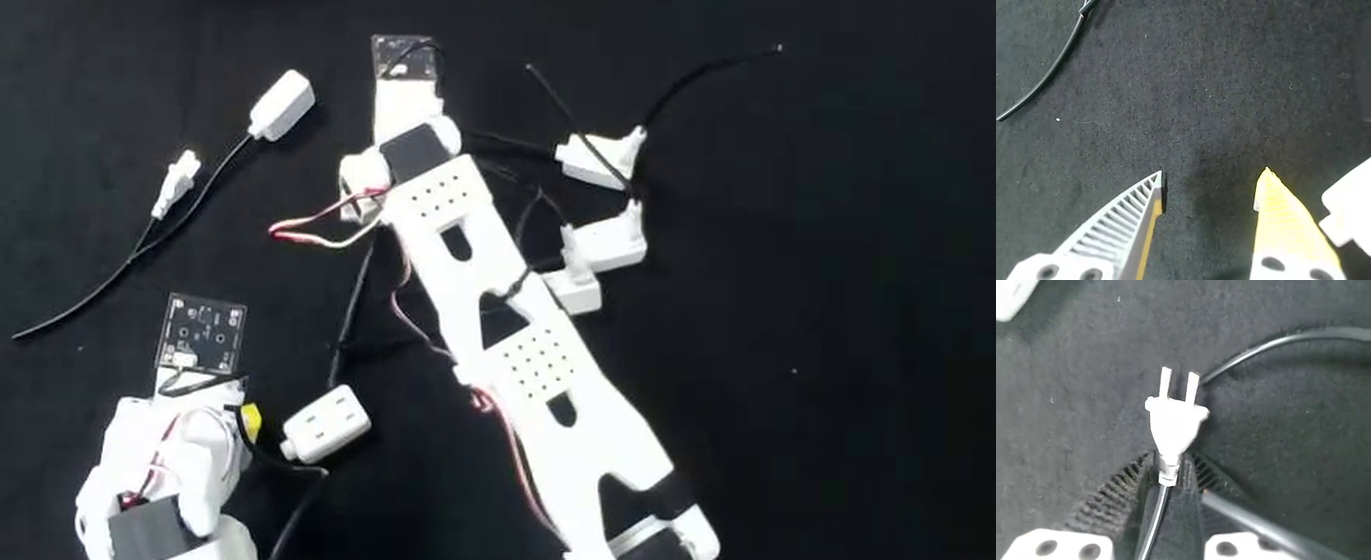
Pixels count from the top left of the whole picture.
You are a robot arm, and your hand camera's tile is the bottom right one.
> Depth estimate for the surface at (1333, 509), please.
10.9 centimetres
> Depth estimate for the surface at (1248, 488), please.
11.5 centimetres
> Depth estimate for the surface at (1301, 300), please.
9.6 centimetres
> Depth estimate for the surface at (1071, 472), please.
13.1 centimetres
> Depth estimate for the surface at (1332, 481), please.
10.7 centimetres
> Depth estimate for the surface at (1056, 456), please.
13.1 centimetres
